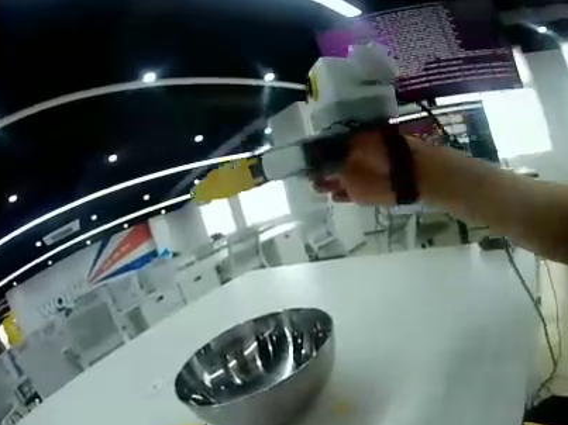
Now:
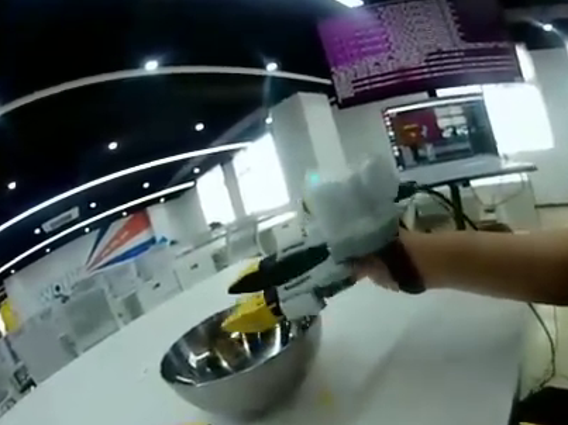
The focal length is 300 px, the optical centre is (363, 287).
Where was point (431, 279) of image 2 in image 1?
moved
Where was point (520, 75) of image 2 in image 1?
[519, 80]
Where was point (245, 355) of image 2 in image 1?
[259, 371]
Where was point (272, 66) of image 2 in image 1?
[270, 77]
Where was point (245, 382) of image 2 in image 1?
[263, 400]
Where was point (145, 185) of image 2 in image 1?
[146, 197]
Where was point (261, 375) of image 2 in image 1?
[278, 393]
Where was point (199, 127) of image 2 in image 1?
[198, 138]
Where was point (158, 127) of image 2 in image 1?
[157, 139]
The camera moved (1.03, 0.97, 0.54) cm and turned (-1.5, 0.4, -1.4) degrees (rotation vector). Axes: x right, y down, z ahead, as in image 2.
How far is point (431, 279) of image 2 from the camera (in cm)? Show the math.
In image 1: it moved, so can't triangulate
Estimated depth ≈ 29.0 cm
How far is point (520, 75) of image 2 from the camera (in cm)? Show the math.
In image 1: (519, 80)
Lens distortion: too large to triangulate
Estimated depth ≈ 68.8 cm
